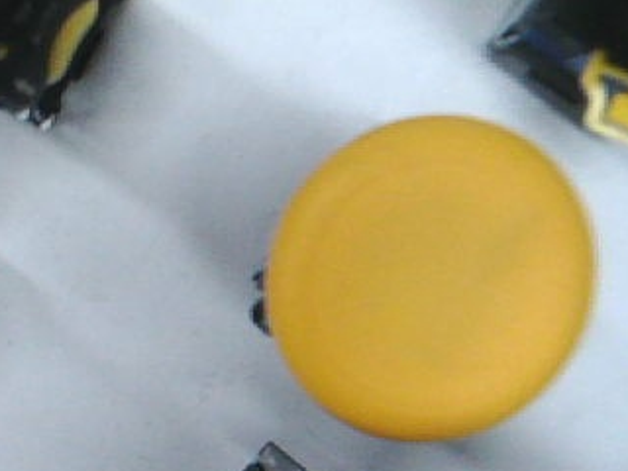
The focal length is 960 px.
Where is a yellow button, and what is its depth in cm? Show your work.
Pixel: (428, 269)
Opposite edges: (313, 395), (549, 160)
Apparent span = √((549 - 313)² + (395 - 160)²) = 333 px
Actual span ≈ 3.8 cm
Depth = focal length · actual span / apparent span = 960 · 3.8 / 333 = 11.0 cm
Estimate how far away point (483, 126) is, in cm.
11.0
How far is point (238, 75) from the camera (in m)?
0.18
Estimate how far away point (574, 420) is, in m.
0.19
